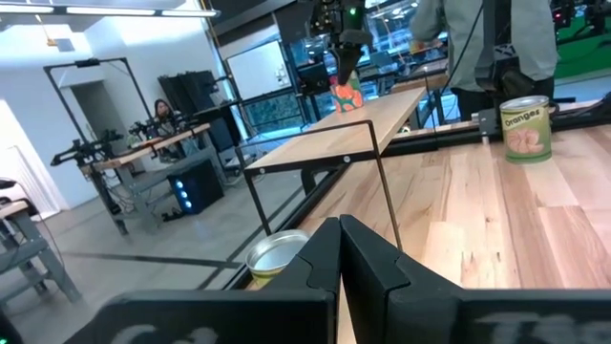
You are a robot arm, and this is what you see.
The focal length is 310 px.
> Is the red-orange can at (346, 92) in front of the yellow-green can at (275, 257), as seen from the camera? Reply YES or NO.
NO
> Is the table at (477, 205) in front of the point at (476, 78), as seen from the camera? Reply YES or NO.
YES
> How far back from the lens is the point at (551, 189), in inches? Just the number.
16.9
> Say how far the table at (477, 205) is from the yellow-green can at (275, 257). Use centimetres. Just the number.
31.5
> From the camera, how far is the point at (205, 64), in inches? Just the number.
182.0
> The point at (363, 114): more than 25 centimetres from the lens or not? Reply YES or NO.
YES
